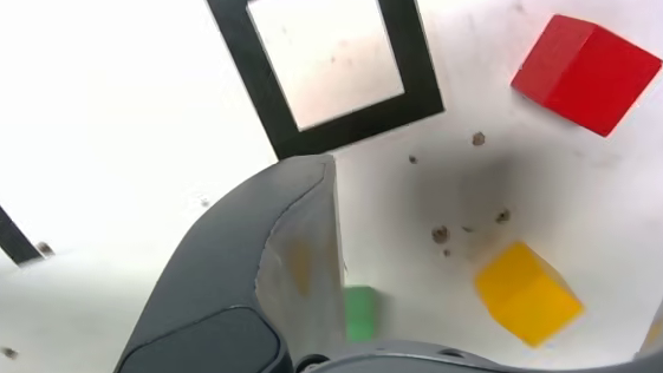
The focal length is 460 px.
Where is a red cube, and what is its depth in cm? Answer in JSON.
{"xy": [586, 71], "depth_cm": 20.5}
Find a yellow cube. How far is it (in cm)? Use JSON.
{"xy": [528, 292], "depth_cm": 26.8}
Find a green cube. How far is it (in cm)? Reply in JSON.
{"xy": [362, 312], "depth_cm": 29.4}
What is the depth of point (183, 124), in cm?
25.7
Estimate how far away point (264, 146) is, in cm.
26.3
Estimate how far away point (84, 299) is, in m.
0.31
